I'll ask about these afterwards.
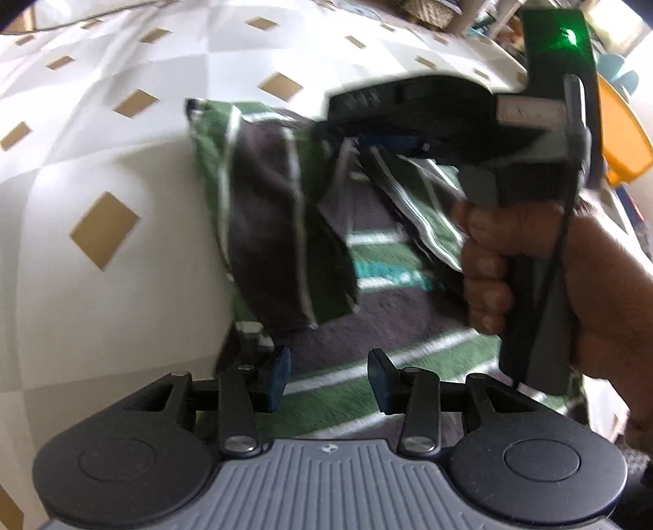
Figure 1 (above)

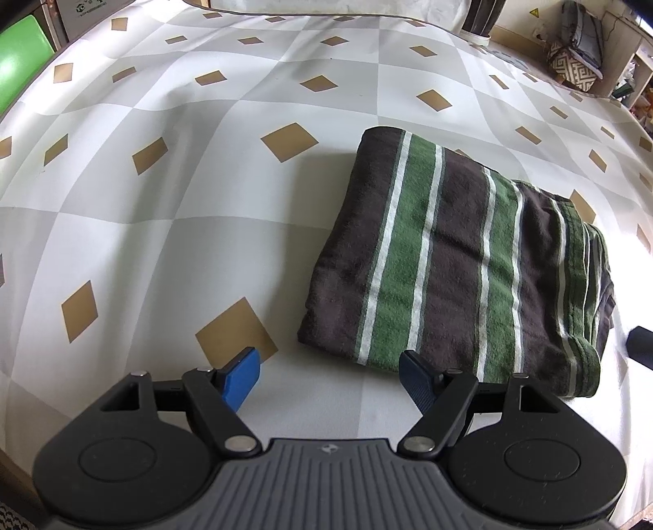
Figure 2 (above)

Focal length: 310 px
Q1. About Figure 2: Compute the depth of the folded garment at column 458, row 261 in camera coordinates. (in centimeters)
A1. around 20.3 centimetres

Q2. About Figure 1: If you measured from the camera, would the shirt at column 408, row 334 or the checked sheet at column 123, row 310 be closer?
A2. the checked sheet

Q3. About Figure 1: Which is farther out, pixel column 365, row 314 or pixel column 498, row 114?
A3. pixel column 365, row 314

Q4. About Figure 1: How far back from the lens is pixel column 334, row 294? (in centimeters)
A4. around 17.9 centimetres

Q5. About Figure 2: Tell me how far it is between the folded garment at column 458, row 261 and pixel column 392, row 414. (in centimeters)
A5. around 11.4 centimetres

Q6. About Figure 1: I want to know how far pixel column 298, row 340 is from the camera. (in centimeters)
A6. around 17.1 centimetres

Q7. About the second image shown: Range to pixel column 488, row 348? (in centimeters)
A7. around 17.7 centimetres

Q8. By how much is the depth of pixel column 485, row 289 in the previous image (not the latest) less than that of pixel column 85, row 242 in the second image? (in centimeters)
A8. 8.9 centimetres

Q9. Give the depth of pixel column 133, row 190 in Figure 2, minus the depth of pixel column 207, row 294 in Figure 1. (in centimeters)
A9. 9.5 centimetres

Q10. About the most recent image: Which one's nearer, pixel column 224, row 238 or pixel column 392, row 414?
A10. pixel column 392, row 414

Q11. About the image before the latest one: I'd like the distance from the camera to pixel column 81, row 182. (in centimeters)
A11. around 16.4 centimetres

